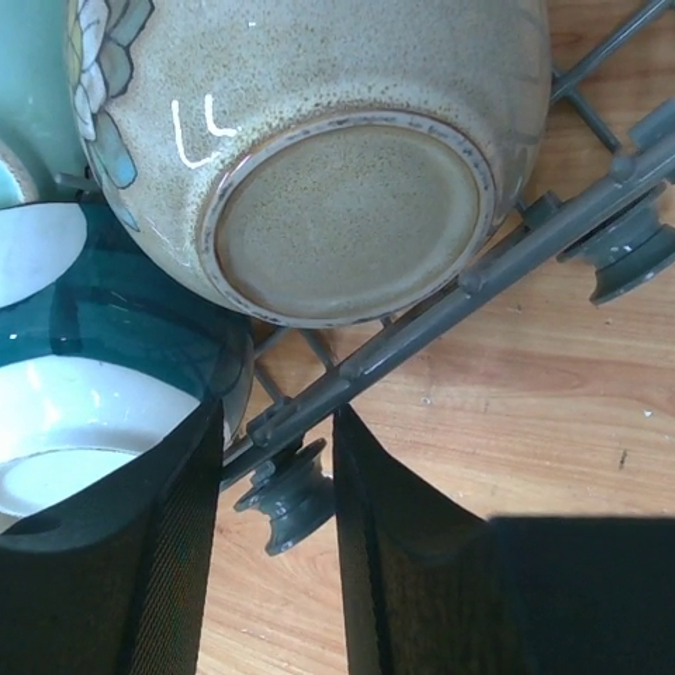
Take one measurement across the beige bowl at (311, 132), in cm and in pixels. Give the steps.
Real size: about 8.7 cm
Edges: (92, 163), (532, 163)
Size in the image = 532 - 92 = 440 px
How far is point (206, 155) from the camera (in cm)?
10.3
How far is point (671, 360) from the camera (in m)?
0.176
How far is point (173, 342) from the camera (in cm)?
16.5
